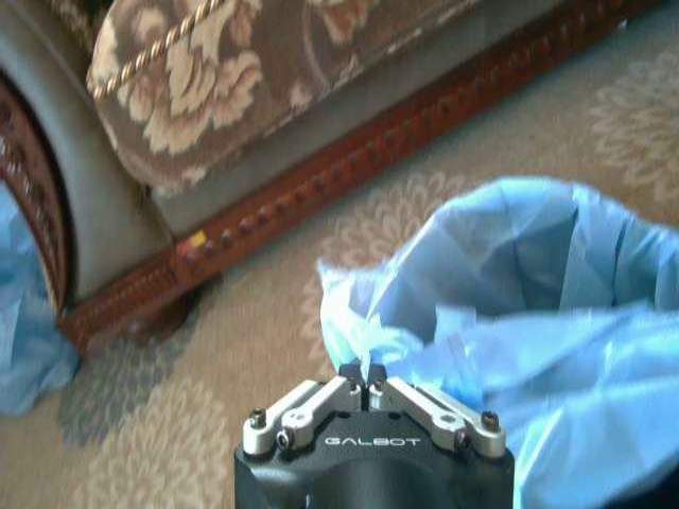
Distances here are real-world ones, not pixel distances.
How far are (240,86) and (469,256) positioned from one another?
38.2 centimetres

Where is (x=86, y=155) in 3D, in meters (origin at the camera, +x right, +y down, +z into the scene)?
(-0.423, -0.125, 0.560)

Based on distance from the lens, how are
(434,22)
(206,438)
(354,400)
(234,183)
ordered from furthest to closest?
(234,183) > (206,438) > (434,22) > (354,400)

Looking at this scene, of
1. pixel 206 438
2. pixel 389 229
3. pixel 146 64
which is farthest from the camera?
pixel 389 229

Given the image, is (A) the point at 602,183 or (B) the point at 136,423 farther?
(B) the point at 136,423

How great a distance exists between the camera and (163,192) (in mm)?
580

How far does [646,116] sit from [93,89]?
957 millimetres

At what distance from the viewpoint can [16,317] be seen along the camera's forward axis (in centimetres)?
74.2

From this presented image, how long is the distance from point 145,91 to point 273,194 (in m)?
0.254

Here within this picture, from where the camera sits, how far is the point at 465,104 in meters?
0.701

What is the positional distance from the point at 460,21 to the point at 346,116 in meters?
0.250

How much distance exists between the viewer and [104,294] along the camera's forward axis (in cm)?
67.6

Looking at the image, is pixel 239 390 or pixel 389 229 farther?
pixel 389 229

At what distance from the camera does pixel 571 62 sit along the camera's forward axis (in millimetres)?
839

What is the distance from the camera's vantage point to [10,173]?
0.539 metres

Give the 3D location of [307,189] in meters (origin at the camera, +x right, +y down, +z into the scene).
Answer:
(-0.075, -0.102, 0.691)

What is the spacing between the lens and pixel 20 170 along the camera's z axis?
541mm

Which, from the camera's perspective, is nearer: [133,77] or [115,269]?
[133,77]

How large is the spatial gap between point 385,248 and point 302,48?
33.3 cm

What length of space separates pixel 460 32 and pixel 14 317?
1.028 m

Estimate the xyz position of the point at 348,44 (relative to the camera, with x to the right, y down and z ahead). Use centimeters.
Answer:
(0.5, -24.2, 52.0)

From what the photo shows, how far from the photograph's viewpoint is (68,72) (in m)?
0.515

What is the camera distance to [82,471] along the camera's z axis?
0.655 metres
